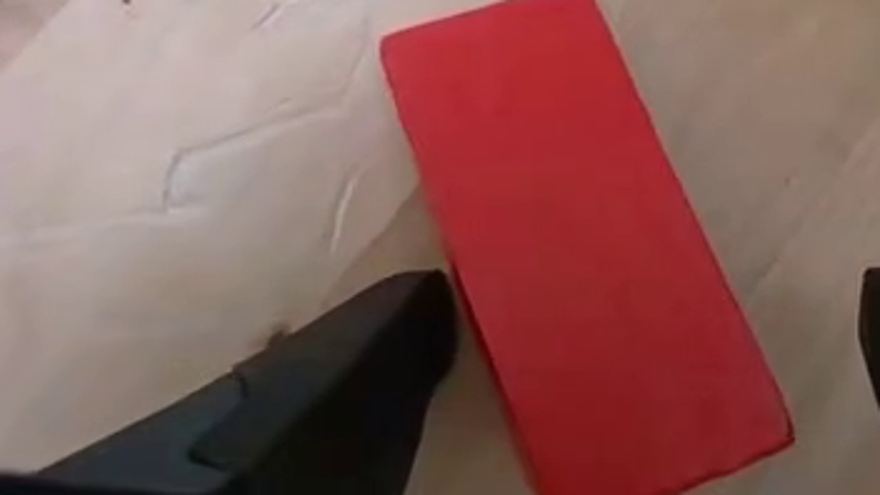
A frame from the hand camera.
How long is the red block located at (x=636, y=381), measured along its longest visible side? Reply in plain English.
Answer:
It's 5.4 centimeters long.
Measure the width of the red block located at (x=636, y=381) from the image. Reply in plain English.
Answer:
About 2.5 centimeters across.
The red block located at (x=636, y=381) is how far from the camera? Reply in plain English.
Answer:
About 8.0 centimeters.
